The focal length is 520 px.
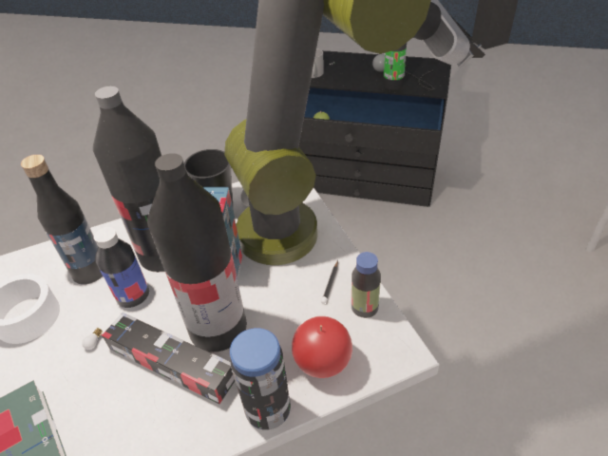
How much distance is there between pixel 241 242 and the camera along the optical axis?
0.86 m

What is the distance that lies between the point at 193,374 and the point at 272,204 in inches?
10.41

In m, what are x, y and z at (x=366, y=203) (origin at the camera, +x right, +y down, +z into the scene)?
(0.277, -0.108, 2.316)

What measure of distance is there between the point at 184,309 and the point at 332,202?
168.1 centimetres

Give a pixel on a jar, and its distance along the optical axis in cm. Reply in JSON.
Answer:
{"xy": [260, 378], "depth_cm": 57.5}

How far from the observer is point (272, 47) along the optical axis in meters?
0.65

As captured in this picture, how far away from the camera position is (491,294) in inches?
75.94

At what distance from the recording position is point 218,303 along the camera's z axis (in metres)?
0.68

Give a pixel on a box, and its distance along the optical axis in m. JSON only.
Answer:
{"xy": [170, 357], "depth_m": 0.707}

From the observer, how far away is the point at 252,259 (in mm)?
869

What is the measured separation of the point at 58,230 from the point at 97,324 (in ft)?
0.51

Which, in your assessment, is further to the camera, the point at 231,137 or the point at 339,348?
the point at 231,137

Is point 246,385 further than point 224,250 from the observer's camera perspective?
No

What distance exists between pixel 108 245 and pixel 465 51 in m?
0.56

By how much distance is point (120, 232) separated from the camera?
0.94m

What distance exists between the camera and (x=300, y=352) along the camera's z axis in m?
0.68

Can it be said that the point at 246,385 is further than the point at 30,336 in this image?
No

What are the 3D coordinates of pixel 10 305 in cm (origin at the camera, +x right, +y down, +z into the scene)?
(-46.5, 12.3, 82.6)

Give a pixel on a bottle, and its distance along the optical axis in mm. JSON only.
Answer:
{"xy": [196, 256], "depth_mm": 612}

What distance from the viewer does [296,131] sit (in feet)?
2.42
